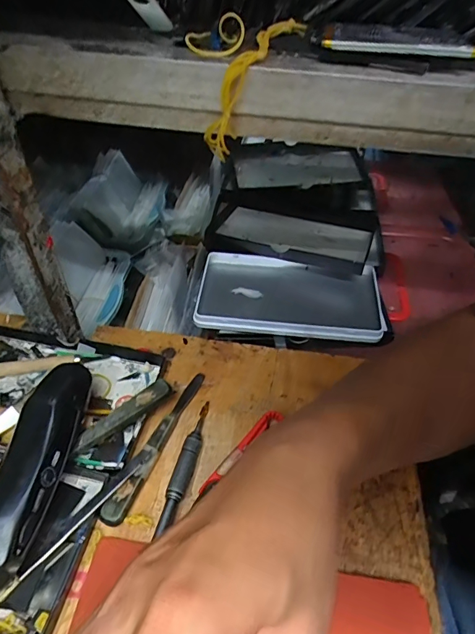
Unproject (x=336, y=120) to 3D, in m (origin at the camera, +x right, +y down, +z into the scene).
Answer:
(0.056, -0.112, 0.246)

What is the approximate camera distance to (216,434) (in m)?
0.336

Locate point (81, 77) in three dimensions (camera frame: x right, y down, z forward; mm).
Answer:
(-90, -138, 249)

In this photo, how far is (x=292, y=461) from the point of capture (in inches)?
7.54

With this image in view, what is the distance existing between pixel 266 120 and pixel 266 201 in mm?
282

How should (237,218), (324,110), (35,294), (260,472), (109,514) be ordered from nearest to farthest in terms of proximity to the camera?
(260,472)
(324,110)
(109,514)
(35,294)
(237,218)

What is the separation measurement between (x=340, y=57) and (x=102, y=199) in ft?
1.597

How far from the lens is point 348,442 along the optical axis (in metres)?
0.211

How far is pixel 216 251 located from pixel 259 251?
0.047 meters

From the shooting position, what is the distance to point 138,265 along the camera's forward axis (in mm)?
573

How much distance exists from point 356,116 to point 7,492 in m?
0.297

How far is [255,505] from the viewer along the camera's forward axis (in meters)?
0.175

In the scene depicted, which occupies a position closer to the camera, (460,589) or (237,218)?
(460,589)

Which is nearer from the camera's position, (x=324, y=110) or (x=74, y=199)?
(x=324, y=110)

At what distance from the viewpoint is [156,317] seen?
532 mm

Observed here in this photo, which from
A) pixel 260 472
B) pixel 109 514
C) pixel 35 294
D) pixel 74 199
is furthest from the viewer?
pixel 74 199

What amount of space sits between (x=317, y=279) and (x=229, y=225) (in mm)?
127

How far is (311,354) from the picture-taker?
39.1 cm

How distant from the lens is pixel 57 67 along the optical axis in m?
0.247

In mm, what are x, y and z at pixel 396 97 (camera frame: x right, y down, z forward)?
(86, -118, 232)

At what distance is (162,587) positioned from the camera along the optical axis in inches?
5.77

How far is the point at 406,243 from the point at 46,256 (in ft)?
1.353
